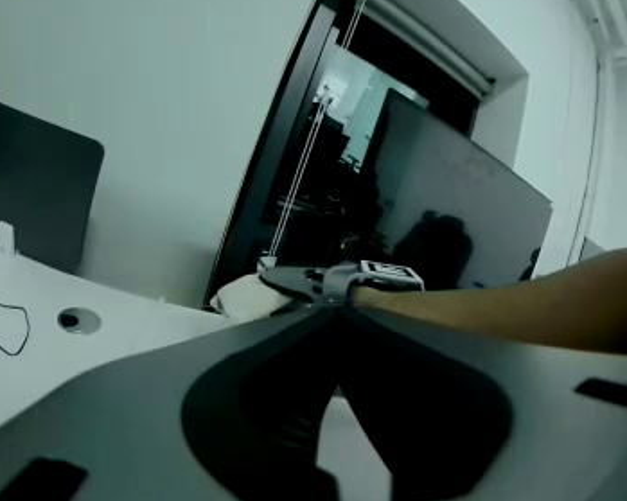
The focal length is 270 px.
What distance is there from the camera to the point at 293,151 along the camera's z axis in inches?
29.68

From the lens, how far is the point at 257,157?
0.714 meters

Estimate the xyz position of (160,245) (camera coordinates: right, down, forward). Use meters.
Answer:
(-0.379, 0.000, 0.642)

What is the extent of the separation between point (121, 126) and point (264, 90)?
0.358 metres

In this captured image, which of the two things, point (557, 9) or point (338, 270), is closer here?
point (338, 270)

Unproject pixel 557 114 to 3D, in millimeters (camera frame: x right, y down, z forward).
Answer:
(1159, -576, 869)

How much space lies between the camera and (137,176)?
564mm

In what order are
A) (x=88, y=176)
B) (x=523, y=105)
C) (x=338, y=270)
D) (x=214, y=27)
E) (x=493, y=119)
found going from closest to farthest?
(x=338, y=270)
(x=88, y=176)
(x=214, y=27)
(x=523, y=105)
(x=493, y=119)

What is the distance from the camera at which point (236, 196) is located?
0.671 metres

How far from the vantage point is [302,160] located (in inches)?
30.27

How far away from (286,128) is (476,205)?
0.546 m

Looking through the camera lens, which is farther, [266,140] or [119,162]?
[266,140]

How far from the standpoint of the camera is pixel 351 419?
14.50 inches

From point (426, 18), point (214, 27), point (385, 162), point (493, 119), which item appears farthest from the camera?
point (493, 119)

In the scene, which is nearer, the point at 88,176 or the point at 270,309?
the point at 270,309

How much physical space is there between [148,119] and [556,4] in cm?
192.9

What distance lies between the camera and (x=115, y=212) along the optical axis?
57.6 cm

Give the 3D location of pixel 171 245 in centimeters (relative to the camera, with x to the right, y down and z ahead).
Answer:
(-35.3, -0.2, 65.0)

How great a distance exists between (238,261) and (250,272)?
0.054 metres

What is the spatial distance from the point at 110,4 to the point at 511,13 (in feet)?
4.346

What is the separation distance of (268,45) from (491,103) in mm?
946

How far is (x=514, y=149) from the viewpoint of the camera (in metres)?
0.791

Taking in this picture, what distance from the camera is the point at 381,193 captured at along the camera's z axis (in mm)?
346
